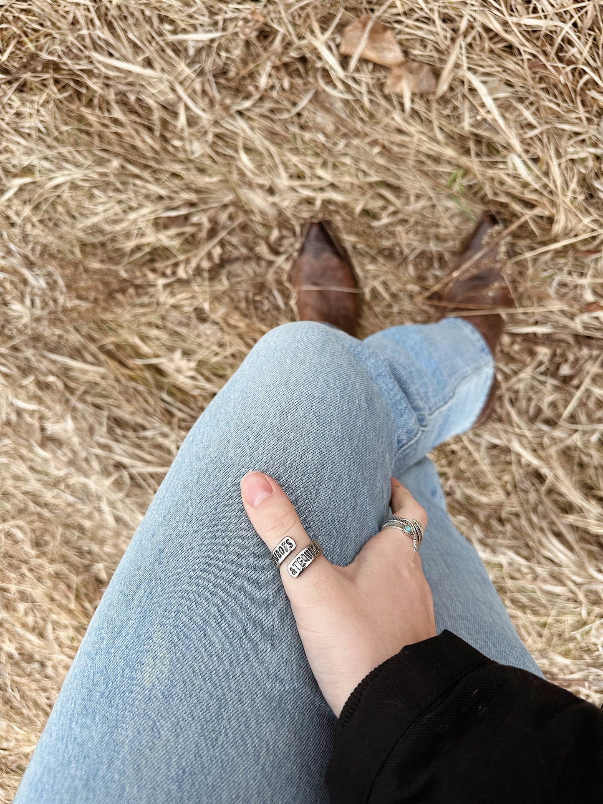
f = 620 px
the stacked silver ring at (298, 559) measured width	2.3 cm.
